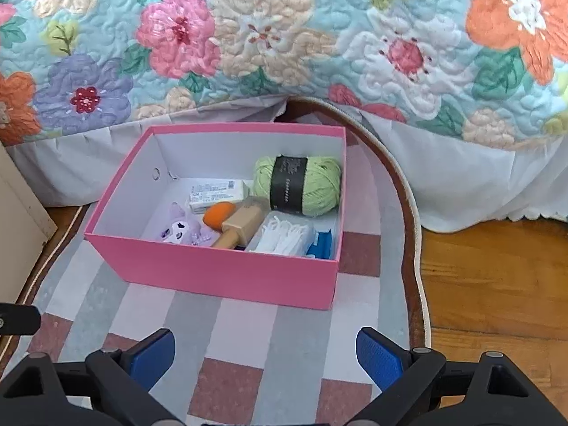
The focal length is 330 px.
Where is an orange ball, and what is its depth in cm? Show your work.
Pixel: (218, 214)
Edge pixels: (209, 227), (226, 201)
Size in the image = sqrt((226 - 209)^2 + (227 - 201)^2) = 31 px
Actual size: about 4.0 cm
Depth = focal length * actual size / size in the image = 330 * 4.0 / 31 = 42.6 cm
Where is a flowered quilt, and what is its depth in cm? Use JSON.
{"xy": [489, 47], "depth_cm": 20.8}
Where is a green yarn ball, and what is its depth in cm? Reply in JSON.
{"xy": [321, 186], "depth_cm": 39.7}
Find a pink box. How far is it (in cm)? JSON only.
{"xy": [158, 171], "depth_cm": 48.6}
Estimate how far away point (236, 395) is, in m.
0.328
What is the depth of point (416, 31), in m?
0.239
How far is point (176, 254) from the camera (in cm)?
32.8
